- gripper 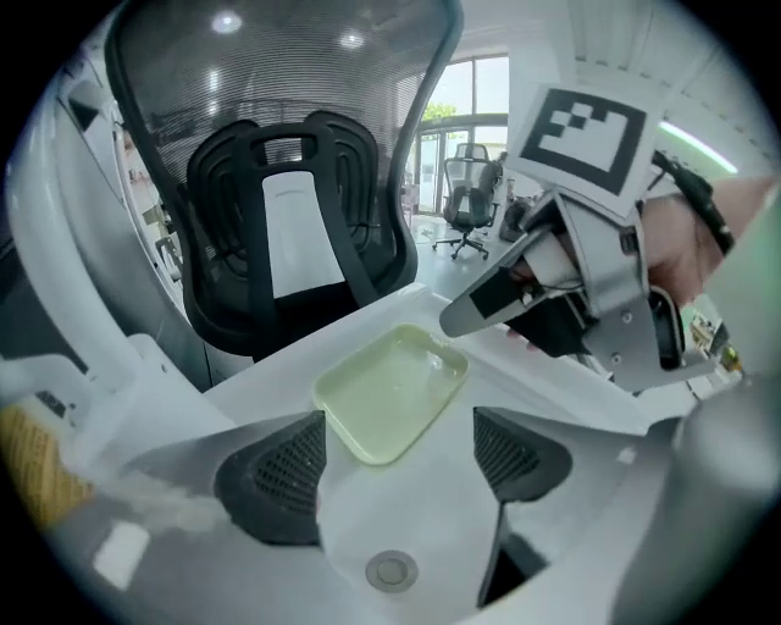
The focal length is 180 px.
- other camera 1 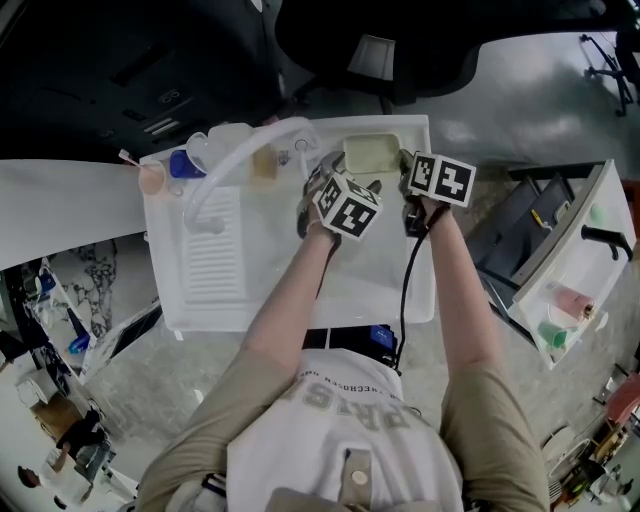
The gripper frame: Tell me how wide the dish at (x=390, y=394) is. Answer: 3 inches.
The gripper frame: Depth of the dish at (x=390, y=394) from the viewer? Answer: 5 inches.
